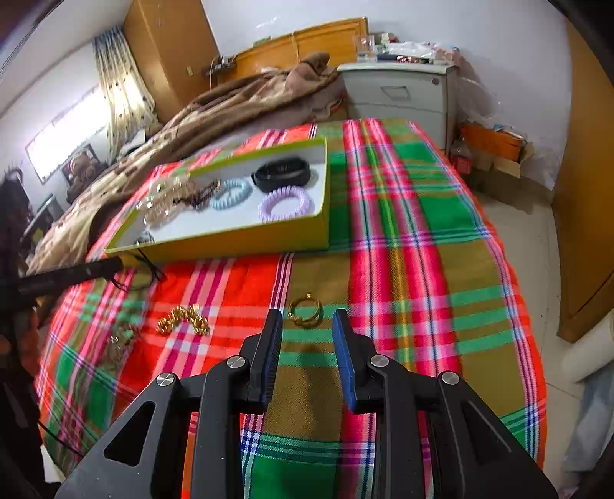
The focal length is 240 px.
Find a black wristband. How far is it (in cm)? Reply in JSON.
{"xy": [299, 174], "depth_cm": 23.6}
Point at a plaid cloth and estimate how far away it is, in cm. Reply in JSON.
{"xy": [416, 265], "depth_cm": 15.1}
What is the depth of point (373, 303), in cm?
14.3
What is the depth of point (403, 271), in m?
0.152
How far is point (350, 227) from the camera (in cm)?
18.9
